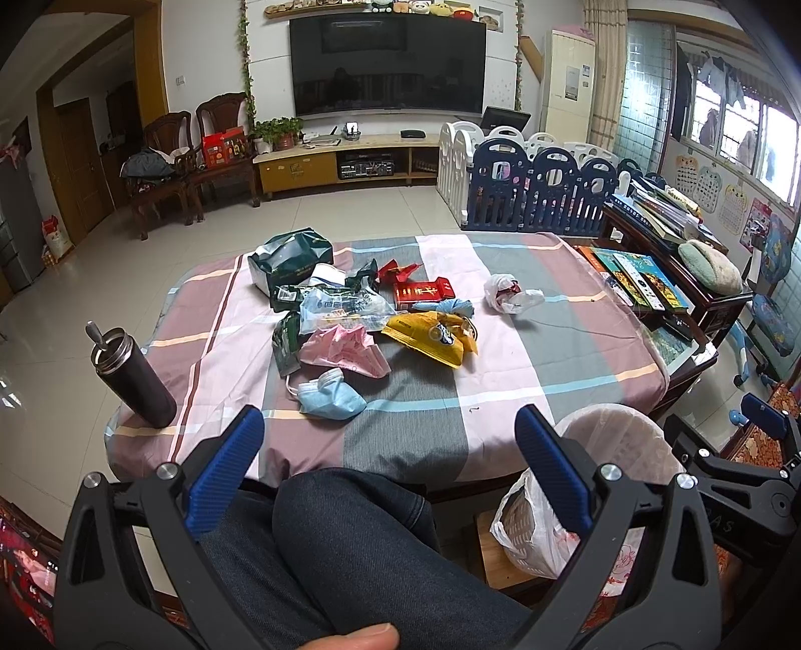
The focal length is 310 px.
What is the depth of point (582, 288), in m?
0.592
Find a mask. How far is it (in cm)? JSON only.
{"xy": [329, 398], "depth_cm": 37.1}
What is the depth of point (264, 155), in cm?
207.3
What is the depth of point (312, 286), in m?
0.522
